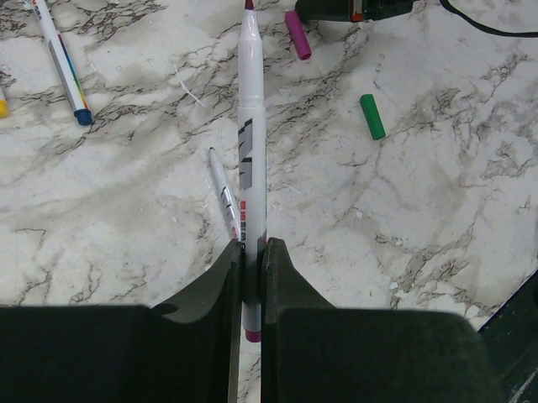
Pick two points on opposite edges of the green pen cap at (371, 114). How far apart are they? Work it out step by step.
Physical span ≈ 4.3 cm
Edge pixels: (365, 94), (379, 139)
Apparent span = √((379 - 365)² + (139 - 94)²) = 47 px
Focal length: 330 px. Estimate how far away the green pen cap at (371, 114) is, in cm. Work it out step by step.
Distance = focal length × physical span / apparent span = 330 × 4.3 / 47 = 30.2 cm
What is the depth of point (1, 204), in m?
0.200
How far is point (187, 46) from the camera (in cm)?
26.0
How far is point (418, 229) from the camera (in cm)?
30.1
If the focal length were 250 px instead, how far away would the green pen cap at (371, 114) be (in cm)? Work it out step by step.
Distance = focal length × physical span / apparent span = 250 × 4.3 / 47 = 22.9 cm
